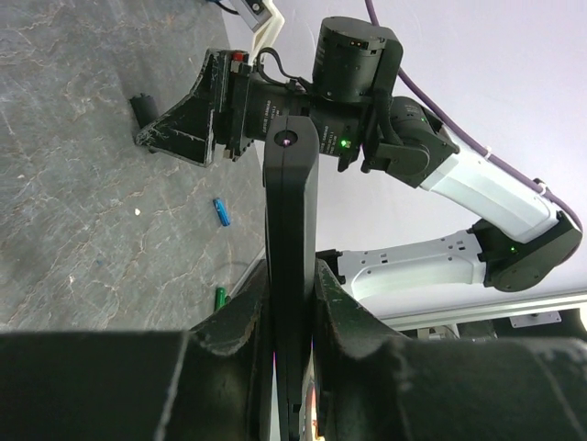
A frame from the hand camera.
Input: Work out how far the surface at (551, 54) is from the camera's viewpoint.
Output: 69.1 centimetres
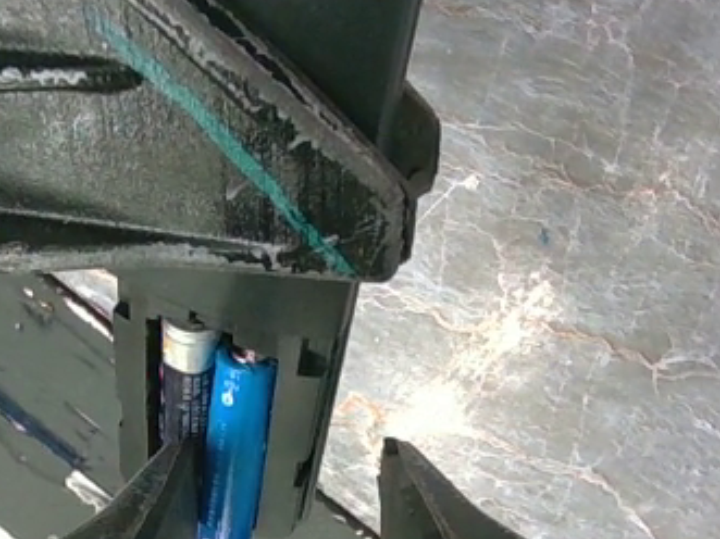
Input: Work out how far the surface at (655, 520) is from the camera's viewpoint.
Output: 29.0 centimetres
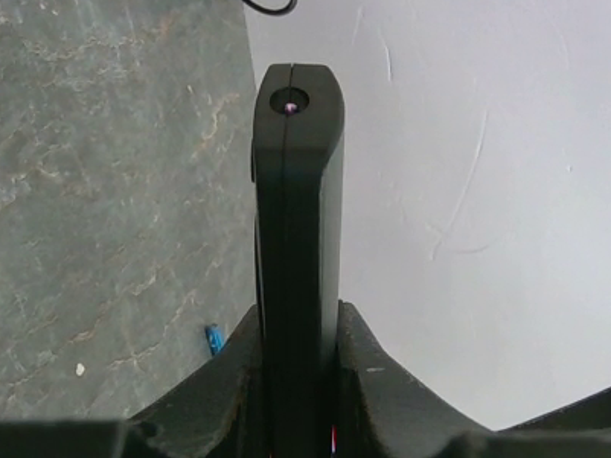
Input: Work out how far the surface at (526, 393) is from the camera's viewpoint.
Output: 77.7 centimetres
